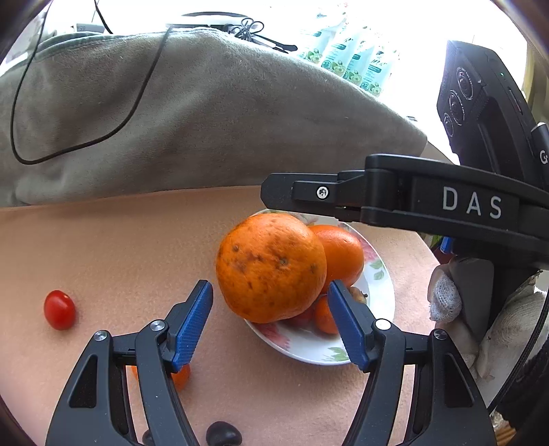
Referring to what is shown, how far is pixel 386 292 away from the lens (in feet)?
0.64

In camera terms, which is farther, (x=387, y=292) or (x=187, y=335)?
(x=387, y=292)

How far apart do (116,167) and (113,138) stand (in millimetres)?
30

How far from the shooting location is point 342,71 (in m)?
0.35

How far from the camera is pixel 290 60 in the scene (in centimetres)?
16.9

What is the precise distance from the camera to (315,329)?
16.5cm

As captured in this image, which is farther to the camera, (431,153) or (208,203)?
(431,153)

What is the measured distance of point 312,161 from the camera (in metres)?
0.28

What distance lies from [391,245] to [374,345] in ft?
0.96

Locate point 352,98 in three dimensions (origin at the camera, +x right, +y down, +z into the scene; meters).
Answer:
(0.106, -0.168, 0.221)

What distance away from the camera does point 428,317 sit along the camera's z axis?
8.37 inches

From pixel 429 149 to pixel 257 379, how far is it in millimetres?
558

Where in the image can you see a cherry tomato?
(59, 309)

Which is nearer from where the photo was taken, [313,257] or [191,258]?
[313,257]

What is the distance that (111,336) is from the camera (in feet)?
0.20

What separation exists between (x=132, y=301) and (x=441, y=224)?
0.647 ft

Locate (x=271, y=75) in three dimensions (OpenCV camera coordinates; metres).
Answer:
(0.001, -0.150, 0.168)

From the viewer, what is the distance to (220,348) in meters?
0.14
